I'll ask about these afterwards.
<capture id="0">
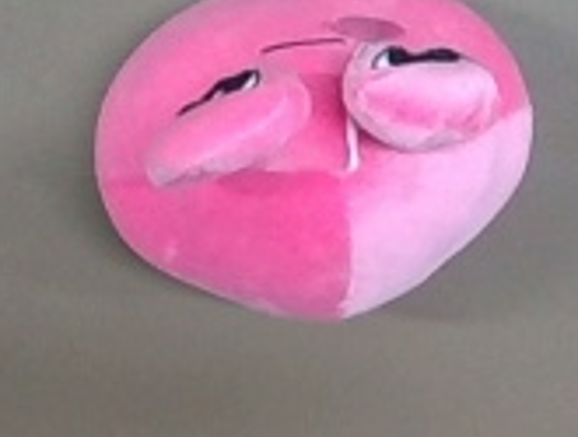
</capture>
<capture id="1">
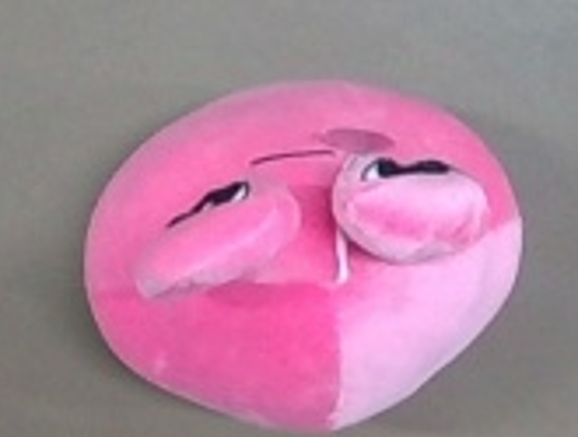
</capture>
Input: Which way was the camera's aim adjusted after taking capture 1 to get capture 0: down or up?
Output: down
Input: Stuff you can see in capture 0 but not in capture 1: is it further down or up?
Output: down
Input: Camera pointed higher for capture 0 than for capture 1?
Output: no
